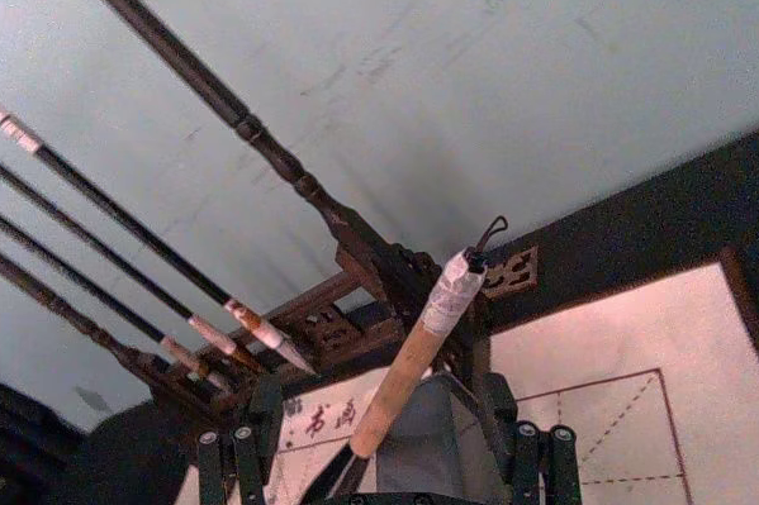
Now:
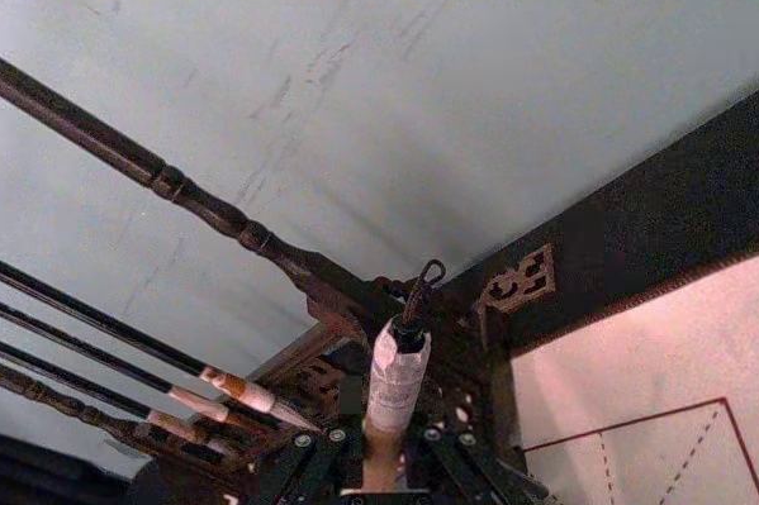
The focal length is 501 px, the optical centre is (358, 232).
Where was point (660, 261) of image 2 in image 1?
[627, 266]
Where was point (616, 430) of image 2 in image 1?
[571, 391]
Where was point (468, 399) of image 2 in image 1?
[452, 356]
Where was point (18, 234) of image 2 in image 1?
hidden
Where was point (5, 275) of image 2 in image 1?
[80, 182]
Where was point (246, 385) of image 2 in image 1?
[261, 321]
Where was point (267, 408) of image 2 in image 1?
[276, 345]
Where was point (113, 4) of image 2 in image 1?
out of view
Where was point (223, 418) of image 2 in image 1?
[231, 351]
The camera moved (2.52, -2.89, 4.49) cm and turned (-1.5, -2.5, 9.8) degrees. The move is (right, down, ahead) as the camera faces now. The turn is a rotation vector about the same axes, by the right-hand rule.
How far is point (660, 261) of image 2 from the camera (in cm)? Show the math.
Same point in image 1: (627, 266)
Lens distortion: small
With the camera's turn undone = (627, 266) rotated by (1.5, 2.5, -9.8) degrees = (656, 204)
Parallax in y = 204 - 261 = -57 px
Pixels from centre = 204 - 232 = -28 px
Depth = (focal length * move down - pixels from centre * move ahead) / parallax = (501 * (-2.89) - (-28) * 4.49) / (-57) = (-1447.89 - (-125.72)) / (-57) = -1322.17 / (-57) = 23.2 cm
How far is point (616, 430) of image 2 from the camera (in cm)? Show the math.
Same point in image 1: (571, 391)
Lens distortion: small
With the camera's turn undone = (571, 391) rotated by (1.5, 2.5, -9.8) degrees = (619, 339)
Parallax in y = 339 - 430 = -91 px
Pixels from centre = 339 - 232 = 107 px
Depth = (focal length * move down - pixels from centre * move ahead) / parallax = (501 * (-2.89) - 107 * 4.49) / (-91) = (-1447.89 - 480.43) / (-91) = -1928.32 / (-91) = 21.2 cm
